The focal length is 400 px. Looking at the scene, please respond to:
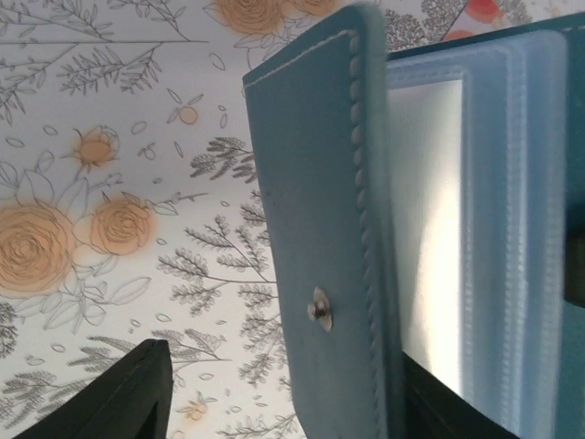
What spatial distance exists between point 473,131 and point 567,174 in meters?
0.020

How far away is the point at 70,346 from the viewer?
0.563 feet

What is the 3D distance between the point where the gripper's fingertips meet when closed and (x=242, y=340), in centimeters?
11.5

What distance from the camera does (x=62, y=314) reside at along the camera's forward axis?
17.1 centimetres

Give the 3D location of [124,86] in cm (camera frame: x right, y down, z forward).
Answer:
(-8.2, -6.5, 18.7)

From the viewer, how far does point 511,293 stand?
0.304ft

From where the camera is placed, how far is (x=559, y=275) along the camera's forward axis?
9.0 centimetres

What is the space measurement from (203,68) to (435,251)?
0.157 meters

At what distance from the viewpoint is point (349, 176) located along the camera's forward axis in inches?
2.71

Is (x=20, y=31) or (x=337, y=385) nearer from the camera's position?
(x=337, y=385)

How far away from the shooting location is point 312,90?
7.6 centimetres

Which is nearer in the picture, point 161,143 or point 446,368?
point 446,368

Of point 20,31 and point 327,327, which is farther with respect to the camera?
point 20,31

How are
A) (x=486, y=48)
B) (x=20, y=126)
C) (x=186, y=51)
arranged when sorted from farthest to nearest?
(x=186, y=51) > (x=20, y=126) > (x=486, y=48)

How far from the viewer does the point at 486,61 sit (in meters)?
0.085

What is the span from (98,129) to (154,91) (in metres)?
0.034

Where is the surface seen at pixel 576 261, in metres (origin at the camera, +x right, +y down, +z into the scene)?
(0.062, 0.009, 0.090)

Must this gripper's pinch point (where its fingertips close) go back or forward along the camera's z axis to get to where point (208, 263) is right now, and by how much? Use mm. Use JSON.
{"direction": "forward", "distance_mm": 104}

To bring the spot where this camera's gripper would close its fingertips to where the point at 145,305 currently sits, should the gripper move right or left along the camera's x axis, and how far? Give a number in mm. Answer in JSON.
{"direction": "left", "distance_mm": 65}

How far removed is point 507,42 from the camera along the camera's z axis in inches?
3.19

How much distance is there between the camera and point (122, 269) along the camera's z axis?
0.597 feet

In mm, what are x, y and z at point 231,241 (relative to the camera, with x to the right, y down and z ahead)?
(-32, 12, 205)

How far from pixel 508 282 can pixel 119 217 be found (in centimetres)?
16.0

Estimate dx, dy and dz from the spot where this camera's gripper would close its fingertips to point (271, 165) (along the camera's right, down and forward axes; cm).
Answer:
(0.0, -4.9, 1.4)

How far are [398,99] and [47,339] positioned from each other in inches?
6.83

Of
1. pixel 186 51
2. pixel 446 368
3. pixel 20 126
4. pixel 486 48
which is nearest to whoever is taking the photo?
pixel 486 48

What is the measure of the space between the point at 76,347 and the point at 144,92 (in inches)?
4.94
